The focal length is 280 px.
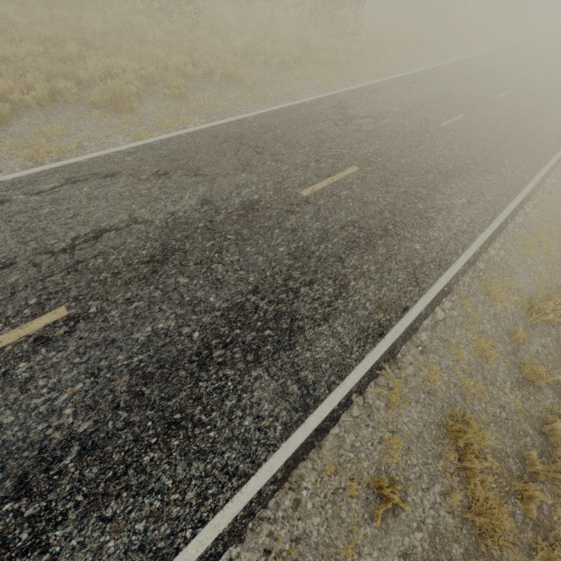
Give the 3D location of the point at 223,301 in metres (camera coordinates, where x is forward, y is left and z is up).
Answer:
(4.83, 0.97, -0.37)

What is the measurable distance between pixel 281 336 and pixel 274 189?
367 cm

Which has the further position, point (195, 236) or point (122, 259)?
point (195, 236)

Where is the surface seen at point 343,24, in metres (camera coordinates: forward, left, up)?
(14.96, -3.34, 13.68)

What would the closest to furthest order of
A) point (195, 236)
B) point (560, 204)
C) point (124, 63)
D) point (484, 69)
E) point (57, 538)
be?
1. point (57, 538)
2. point (195, 236)
3. point (124, 63)
4. point (560, 204)
5. point (484, 69)

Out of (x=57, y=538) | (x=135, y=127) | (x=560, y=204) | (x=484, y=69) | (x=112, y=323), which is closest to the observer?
(x=57, y=538)

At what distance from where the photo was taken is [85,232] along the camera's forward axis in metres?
5.11

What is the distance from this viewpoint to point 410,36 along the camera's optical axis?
16.9 metres

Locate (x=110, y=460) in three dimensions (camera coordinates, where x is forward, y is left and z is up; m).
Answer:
(3.42, 2.08, -2.20)

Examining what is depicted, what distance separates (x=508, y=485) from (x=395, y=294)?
338 centimetres

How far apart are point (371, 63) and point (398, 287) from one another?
13056 mm

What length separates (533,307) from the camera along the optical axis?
6.22 meters

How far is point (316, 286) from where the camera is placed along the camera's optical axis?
539cm

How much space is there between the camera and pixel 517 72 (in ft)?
53.2

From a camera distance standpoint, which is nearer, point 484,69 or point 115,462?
point 115,462

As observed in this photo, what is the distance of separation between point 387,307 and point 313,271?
1596mm

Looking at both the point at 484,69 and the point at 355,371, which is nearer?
the point at 355,371

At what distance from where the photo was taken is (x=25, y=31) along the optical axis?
356 inches

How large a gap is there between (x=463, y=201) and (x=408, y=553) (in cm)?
803

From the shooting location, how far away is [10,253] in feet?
15.2

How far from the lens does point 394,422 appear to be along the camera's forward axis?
4465 millimetres

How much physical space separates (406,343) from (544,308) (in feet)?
11.6

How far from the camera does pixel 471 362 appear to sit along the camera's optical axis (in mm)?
5348
